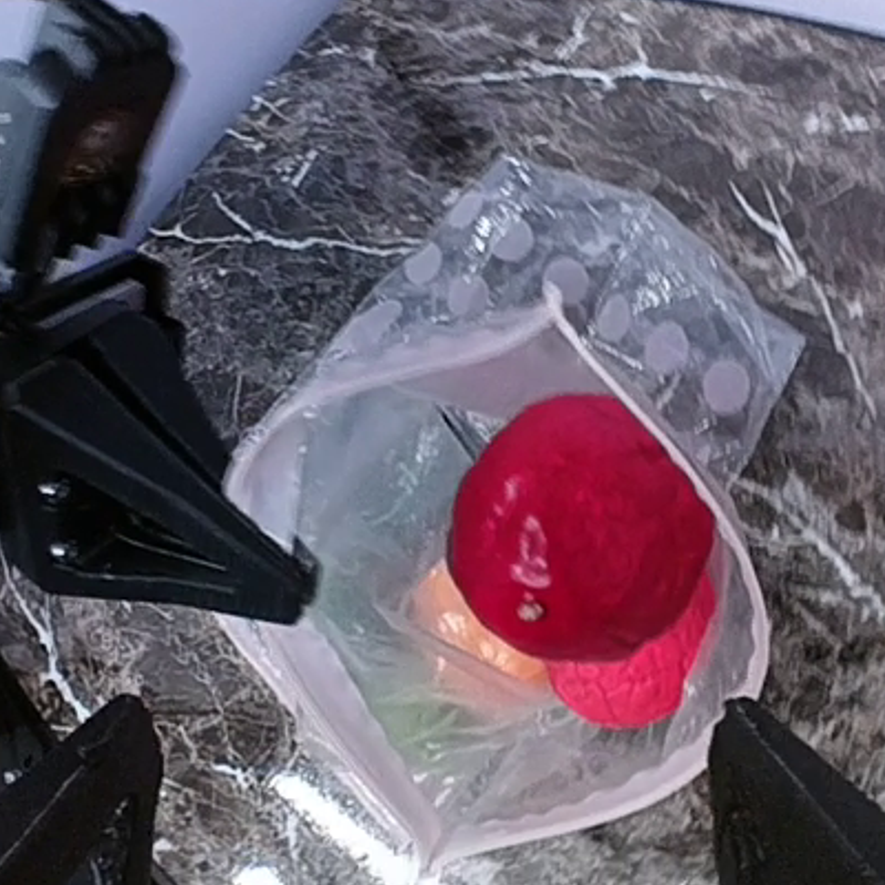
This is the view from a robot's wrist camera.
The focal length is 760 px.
The gap between the jaw tips and the red fruit near [582, 536] is about 8.5 cm.
